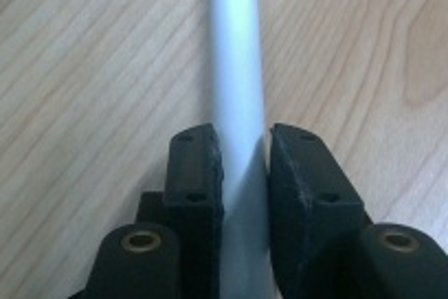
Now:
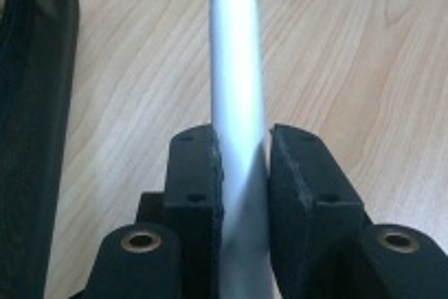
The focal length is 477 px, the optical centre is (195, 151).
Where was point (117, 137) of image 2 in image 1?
out of view
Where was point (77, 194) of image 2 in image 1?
[4, 66]
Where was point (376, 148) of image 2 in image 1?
out of view
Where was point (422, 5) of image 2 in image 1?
out of view
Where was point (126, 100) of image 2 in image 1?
out of view
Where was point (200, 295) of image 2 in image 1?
on the gripper
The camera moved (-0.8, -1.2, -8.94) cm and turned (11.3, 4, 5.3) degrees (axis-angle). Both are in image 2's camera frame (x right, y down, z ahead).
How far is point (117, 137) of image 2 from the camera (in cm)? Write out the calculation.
Match in image 1: out of view, so can't triangulate
Depth ~ 23.1 cm
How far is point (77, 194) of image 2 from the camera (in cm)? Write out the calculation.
Match in image 1: (4, 66)
Lens distortion: small
Corrected for the turn = (4, 66) rotated by (-11.3, -4, -5.3) degrees = (-36, 180)
Parallax in x = -36 - 77 = -113 px
Pixels from centre = -36 - 195 = -231 px
Depth = (focal length * move right - pixels from centre * move ahead) / parallax = (477 * (-0.8) - (-231) * (-8.94)) / (-113) = (-381.6 - 2065.14) / (-113) = -2446.74 / (-113) = 21.7 cm
